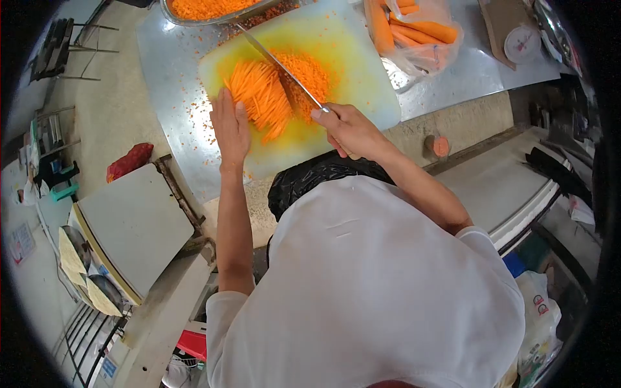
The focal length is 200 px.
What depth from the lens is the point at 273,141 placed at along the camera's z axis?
43.1cm

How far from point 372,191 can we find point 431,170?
49.81 inches

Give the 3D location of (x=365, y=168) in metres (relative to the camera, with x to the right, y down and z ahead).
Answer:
(0.126, -0.039, 0.393)

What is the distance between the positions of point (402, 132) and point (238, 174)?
4.074 feet

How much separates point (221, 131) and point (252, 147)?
0.293ft

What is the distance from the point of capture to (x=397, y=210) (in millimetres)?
260

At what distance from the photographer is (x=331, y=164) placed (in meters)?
0.404

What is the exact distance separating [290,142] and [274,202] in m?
0.163

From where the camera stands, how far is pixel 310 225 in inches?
11.35

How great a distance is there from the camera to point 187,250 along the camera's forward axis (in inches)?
49.07

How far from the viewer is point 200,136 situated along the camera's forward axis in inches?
18.25

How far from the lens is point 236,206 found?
0.365 m

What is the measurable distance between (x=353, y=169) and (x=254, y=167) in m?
0.226

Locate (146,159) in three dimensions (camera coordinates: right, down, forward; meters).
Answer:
(-1.248, -0.225, 1.197)

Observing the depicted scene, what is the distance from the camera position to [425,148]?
124.7cm

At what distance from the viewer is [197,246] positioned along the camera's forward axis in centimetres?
138.6

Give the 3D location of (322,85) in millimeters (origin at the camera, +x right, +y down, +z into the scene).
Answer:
(39, -213, 374)
